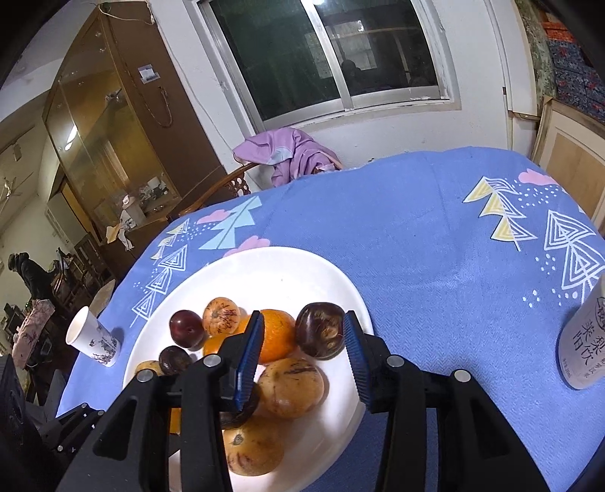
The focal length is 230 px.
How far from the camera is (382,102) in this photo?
3.157ft

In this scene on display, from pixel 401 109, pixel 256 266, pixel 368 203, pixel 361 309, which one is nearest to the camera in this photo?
pixel 361 309

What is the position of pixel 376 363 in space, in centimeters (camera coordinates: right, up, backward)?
(2.6, -3.8, -7.5)

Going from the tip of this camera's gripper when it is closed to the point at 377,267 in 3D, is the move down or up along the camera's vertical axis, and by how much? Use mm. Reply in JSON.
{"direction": "up", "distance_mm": 27}

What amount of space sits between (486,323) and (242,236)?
0.34 metres

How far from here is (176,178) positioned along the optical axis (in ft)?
3.20

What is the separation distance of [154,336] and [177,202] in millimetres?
956

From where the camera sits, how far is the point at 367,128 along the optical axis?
98.7 centimetres

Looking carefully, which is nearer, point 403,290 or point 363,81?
point 403,290

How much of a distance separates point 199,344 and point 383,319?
18.4 cm

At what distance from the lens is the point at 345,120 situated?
101.3 cm

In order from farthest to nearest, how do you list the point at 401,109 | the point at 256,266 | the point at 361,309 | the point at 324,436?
1. the point at 401,109
2. the point at 256,266
3. the point at 361,309
4. the point at 324,436

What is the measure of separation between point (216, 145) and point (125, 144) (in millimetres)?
610

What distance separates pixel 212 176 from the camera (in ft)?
3.95

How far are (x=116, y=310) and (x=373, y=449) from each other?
1.592 feet

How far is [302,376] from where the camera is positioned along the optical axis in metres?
0.13

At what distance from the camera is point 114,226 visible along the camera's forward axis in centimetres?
128.0

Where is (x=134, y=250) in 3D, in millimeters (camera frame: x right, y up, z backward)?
(-1033, 44, -1147)

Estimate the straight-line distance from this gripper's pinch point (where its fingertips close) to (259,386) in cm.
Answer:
5.4

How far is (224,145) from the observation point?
3.971ft

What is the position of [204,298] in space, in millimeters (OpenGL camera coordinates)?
(-119, -49, -258)

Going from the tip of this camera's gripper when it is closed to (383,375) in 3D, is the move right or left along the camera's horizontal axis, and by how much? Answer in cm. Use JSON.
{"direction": "right", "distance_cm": 2.6}

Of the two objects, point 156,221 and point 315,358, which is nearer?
point 315,358

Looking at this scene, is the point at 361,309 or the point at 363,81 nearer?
the point at 361,309

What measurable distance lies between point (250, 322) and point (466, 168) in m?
0.38

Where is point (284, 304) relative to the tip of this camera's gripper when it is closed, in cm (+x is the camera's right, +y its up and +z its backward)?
(-2.0, -0.8, -9.3)

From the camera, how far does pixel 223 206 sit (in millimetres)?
487
